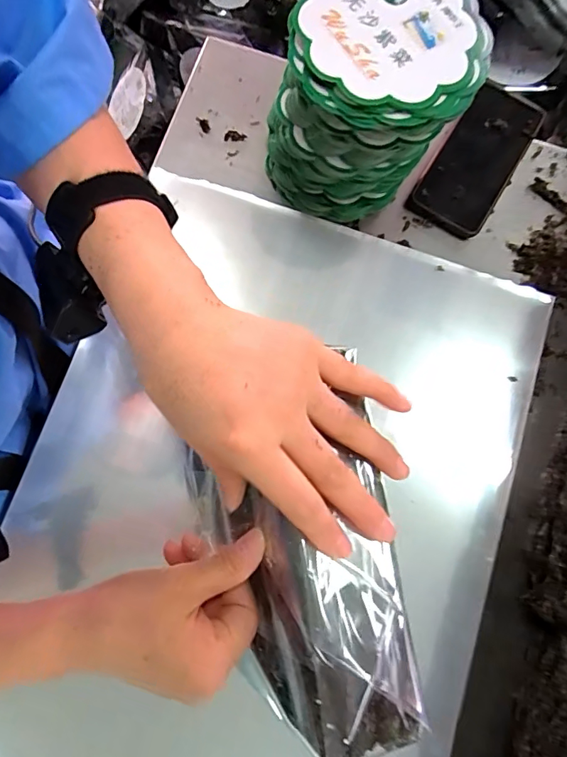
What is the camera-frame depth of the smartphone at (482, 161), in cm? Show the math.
Edge pixels: (517, 96), (437, 227)
Actual size parallel to the image plane ~ 16.0 cm
Size in the image = sqrt((517 - 437)**2 + (227 - 96)**2) = 153 px
Focal length ~ 460 px
Depth = focal length * actual size / size in the image = 460 * 16.0 / 153 = 48.1 cm
